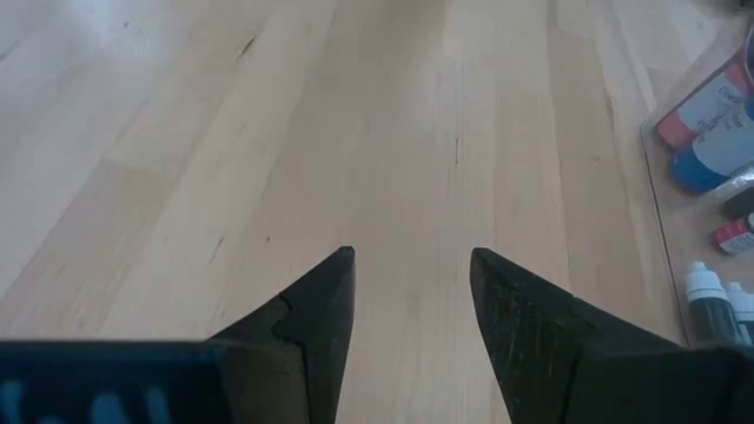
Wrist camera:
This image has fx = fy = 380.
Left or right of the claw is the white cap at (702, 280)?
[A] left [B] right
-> B
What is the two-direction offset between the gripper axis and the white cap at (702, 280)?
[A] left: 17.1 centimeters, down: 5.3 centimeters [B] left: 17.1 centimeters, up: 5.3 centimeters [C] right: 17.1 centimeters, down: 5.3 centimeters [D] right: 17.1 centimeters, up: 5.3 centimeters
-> C
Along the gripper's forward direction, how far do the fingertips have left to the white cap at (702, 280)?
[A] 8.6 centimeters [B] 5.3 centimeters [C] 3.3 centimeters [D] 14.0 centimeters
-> A
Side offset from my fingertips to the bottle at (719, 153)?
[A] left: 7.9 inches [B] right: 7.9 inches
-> B
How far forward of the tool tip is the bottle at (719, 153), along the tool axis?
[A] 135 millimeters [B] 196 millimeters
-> A
